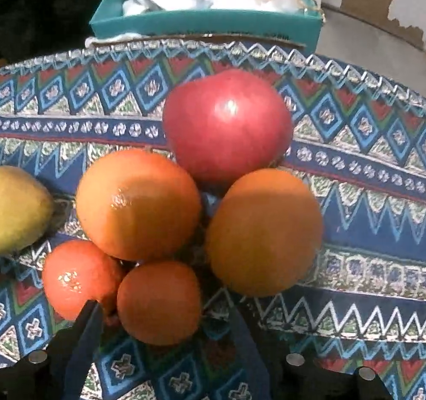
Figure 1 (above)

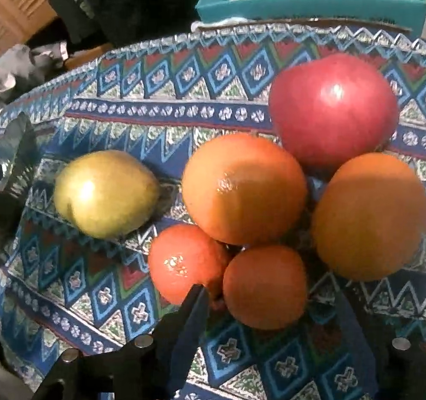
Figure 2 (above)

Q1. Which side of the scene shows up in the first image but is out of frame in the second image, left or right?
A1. Right.

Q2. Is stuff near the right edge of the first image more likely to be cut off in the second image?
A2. Yes.

